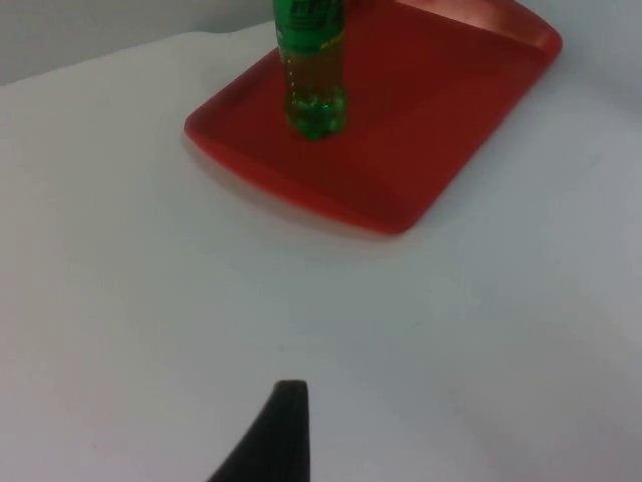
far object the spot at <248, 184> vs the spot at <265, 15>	spot at <265, 15>
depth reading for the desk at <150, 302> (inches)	19.0
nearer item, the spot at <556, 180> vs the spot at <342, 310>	spot at <342, 310>
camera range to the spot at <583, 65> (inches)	26.1
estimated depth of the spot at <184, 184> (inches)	22.3
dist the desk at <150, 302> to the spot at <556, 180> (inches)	14.4
